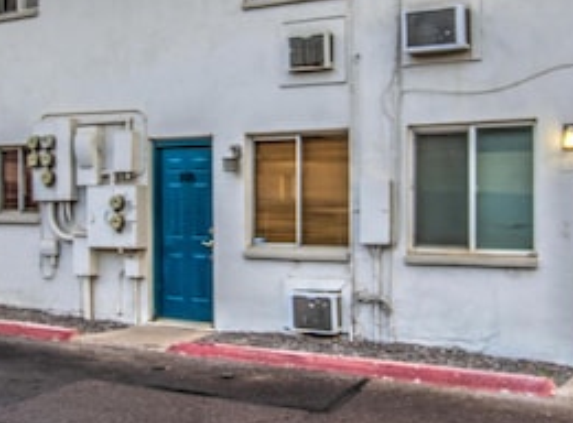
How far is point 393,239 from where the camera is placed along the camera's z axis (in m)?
8.20

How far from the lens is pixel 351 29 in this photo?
328 inches

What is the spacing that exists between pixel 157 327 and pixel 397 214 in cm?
361

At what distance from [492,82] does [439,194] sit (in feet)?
4.29

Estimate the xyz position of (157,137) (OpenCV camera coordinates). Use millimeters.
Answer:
(-1590, -960, 9975)

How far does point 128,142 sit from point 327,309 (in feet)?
11.1

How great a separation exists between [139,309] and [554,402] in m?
5.62

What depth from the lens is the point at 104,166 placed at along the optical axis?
33.9 feet

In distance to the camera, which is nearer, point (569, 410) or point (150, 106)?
point (569, 410)

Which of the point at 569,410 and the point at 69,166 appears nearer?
the point at 569,410

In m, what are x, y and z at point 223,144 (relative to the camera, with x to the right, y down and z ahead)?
(-0.73, -0.83, 9.41)

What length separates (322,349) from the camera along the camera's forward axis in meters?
8.41

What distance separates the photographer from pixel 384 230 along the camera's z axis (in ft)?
26.8

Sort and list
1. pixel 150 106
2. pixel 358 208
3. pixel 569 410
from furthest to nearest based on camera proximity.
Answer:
pixel 150 106 > pixel 358 208 > pixel 569 410

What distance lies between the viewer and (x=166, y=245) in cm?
1024

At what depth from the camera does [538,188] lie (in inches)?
288

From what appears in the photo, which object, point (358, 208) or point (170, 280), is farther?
point (170, 280)

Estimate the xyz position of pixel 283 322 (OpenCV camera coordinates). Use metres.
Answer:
(-0.01, 1.23, 9.15)

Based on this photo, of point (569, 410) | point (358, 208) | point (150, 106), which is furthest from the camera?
point (150, 106)

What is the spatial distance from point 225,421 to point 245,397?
26.5 inches

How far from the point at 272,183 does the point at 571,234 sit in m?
3.57

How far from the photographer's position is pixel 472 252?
25.5 feet

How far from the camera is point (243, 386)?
24.4 feet
